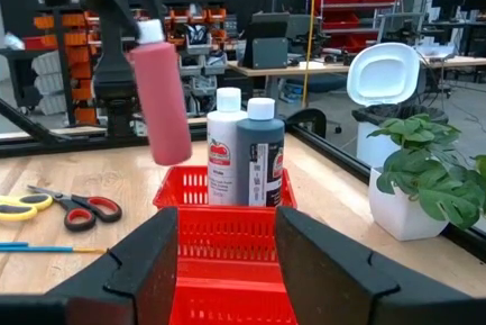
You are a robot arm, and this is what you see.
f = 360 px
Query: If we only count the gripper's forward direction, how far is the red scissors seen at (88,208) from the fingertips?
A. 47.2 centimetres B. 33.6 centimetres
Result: B
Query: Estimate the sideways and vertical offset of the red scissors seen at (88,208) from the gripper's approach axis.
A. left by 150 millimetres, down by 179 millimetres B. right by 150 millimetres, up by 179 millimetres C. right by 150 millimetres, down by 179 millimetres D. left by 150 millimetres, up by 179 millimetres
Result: A
